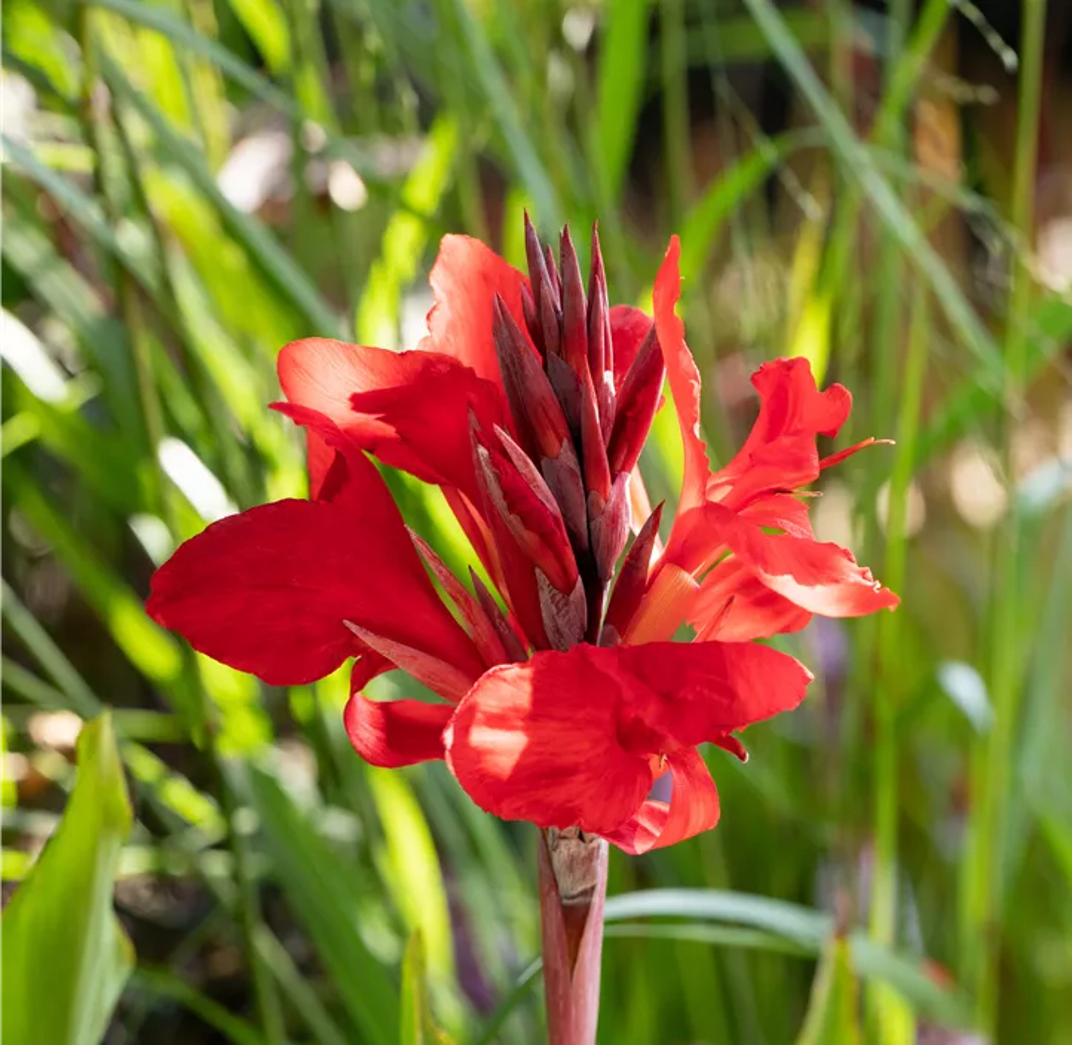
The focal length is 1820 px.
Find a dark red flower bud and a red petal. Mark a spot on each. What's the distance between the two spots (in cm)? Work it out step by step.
Dark red flower bud: pixel (527, 388), depth ≈ 35.1 cm
Red petal: pixel (308, 587), depth ≈ 35.8 cm
Offset in the image plane ≈ 5.8 cm
Depth offset = 35.8 - 35.1 = 0.7 cm
Total distance = √(offset in the image plane² + depth offset²) = √(5.8² + 0.7²) = 5.8 cm
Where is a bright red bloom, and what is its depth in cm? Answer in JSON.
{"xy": [541, 546], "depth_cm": 35.0}
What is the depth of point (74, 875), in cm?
41.7
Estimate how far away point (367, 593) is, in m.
0.37
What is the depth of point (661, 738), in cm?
33.1
